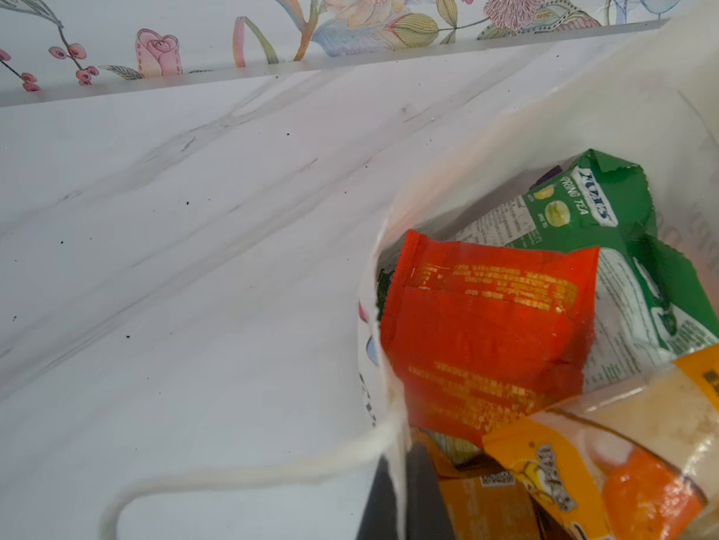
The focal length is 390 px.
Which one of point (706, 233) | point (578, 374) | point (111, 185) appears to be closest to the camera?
point (578, 374)

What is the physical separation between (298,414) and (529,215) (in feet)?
0.765

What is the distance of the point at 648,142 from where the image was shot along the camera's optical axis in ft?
0.595

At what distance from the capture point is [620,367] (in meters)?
0.135

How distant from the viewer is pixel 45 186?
41.8 cm

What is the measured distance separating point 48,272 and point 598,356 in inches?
17.17

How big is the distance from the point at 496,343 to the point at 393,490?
0.264ft

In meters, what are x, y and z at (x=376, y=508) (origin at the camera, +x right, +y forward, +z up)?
(0.004, 0.076, -0.041)

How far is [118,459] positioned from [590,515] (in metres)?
0.334

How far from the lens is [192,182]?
0.416m

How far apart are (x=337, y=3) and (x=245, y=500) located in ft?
1.573

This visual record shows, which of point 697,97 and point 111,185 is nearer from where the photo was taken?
point 697,97

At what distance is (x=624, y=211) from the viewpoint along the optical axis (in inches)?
7.18

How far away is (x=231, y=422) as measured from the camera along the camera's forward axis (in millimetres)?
331

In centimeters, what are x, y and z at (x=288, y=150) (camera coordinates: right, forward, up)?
(-7.5, 43.0, 12.1)

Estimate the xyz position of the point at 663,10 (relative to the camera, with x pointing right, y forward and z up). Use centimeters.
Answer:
(47.3, 53.5, 37.8)

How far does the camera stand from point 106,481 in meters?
0.320

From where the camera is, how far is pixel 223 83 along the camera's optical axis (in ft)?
1.539

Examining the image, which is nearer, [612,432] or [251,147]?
[612,432]

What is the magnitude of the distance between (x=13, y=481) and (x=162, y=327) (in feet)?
0.426

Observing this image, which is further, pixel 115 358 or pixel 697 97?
pixel 115 358

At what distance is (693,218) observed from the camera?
0.552 feet

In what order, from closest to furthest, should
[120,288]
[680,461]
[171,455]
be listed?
1. [680,461]
2. [171,455]
3. [120,288]
